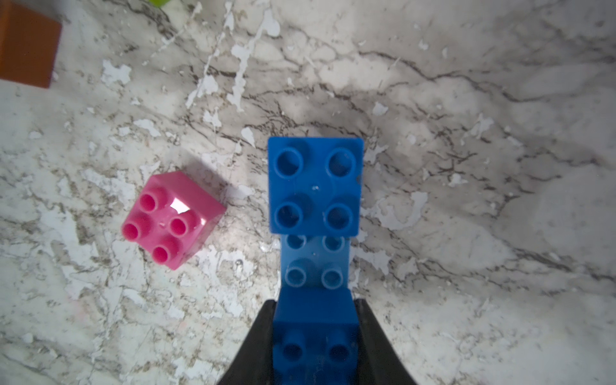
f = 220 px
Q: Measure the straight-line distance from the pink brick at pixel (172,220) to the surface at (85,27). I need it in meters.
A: 0.101 m.
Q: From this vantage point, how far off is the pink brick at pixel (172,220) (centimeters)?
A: 9.5 cm.
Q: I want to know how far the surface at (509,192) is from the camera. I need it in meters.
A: 0.107 m.
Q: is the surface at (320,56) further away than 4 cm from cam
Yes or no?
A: Yes.
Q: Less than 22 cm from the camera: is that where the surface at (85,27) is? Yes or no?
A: Yes.
